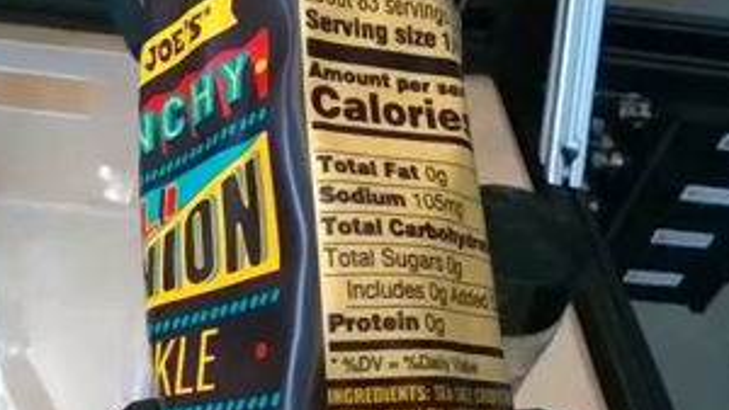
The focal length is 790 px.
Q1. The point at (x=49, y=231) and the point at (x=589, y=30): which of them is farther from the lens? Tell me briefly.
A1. Looks like the point at (x=589, y=30).

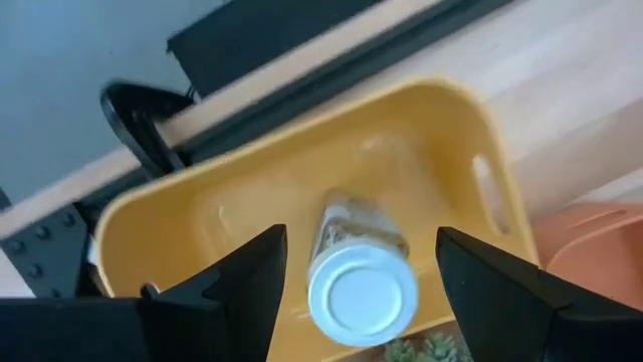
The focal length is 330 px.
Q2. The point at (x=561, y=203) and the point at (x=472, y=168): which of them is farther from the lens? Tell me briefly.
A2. Looks like the point at (x=561, y=203).

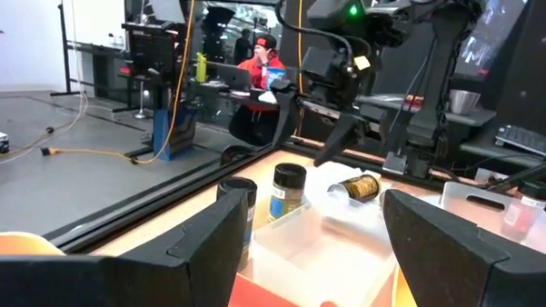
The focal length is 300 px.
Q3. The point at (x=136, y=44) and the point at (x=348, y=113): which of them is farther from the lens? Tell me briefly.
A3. Looks like the point at (x=136, y=44).

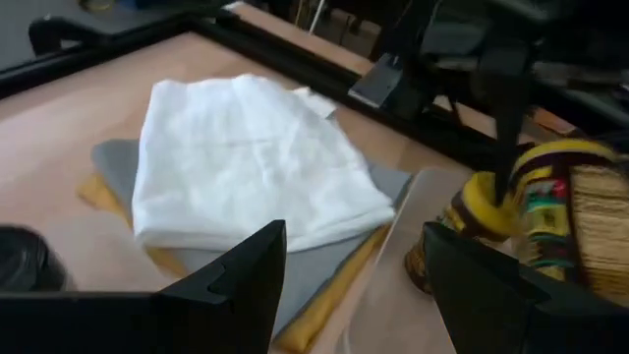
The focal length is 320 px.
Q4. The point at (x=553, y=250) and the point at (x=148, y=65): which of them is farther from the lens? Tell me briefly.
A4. Looks like the point at (x=148, y=65).

